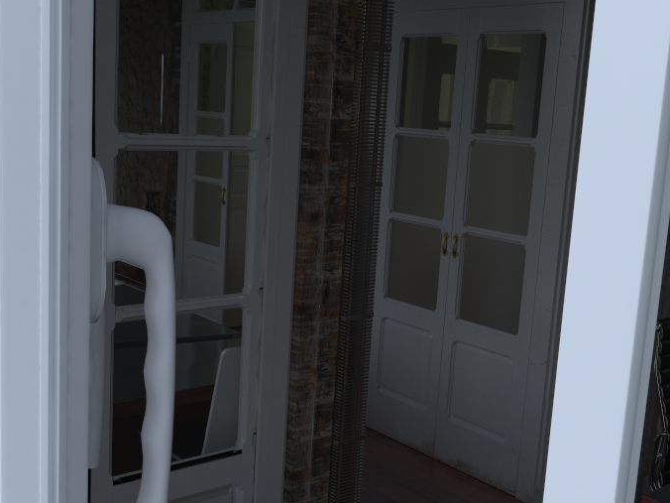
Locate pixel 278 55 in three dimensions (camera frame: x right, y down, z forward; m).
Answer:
(-0.15, -0.52, 2.34)

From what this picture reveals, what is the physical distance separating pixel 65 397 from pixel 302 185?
2.10 meters

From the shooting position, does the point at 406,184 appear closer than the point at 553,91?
No

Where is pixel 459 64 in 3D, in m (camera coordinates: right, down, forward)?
(0.58, -0.87, 4.10)

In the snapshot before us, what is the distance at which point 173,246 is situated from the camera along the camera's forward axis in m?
2.26

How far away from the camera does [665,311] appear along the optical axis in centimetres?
378

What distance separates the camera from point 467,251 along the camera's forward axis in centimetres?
415

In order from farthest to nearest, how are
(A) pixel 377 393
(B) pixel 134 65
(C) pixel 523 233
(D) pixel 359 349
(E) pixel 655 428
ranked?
1. (E) pixel 655 428
2. (A) pixel 377 393
3. (C) pixel 523 233
4. (D) pixel 359 349
5. (B) pixel 134 65

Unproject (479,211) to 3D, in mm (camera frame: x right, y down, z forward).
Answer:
(669, -184, 4083)

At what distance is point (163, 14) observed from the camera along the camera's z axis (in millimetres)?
2138

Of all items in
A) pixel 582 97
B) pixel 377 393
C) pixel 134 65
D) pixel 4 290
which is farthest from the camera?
pixel 377 393

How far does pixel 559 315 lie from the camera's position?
12.4 ft

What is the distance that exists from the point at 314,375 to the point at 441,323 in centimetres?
178

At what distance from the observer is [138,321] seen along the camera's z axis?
2.23 metres

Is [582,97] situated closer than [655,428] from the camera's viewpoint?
Yes

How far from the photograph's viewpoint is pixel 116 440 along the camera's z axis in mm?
2248

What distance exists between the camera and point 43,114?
0.37 metres

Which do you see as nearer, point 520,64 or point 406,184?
point 520,64

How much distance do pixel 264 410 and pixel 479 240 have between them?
1874mm

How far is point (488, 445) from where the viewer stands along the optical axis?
13.5 ft

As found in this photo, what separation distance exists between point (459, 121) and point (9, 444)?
152 inches

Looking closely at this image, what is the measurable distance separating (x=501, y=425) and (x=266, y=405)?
1850mm

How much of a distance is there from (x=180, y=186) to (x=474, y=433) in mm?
2422
